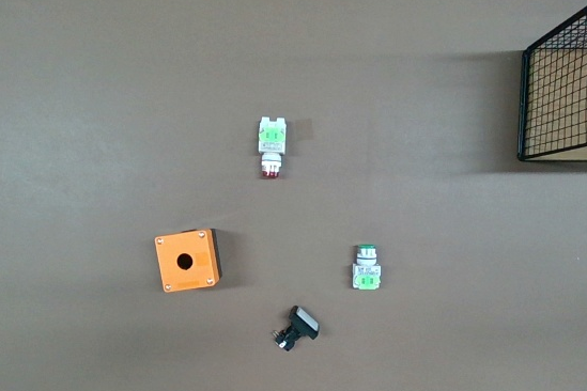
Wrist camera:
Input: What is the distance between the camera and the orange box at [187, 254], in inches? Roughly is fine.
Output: Around 22 inches.
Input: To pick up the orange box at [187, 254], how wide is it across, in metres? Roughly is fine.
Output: Around 0.08 metres.
